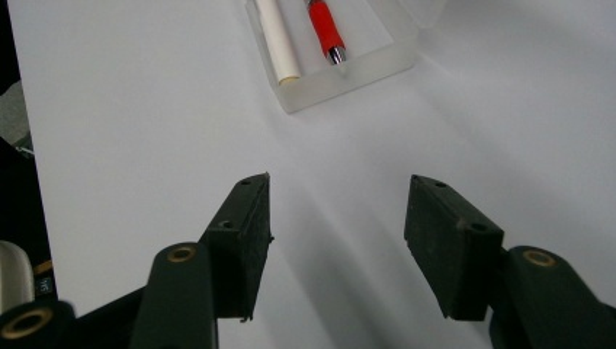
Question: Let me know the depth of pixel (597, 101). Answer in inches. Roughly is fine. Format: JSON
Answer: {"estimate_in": 5}

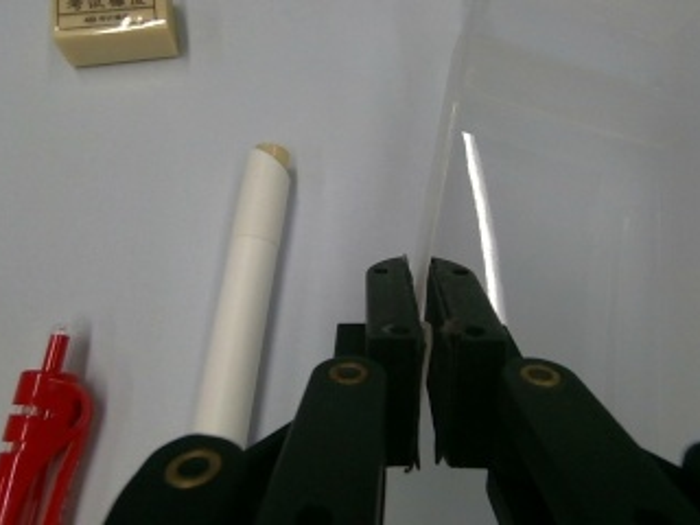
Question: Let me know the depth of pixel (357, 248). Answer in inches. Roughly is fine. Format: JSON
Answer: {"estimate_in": 5}

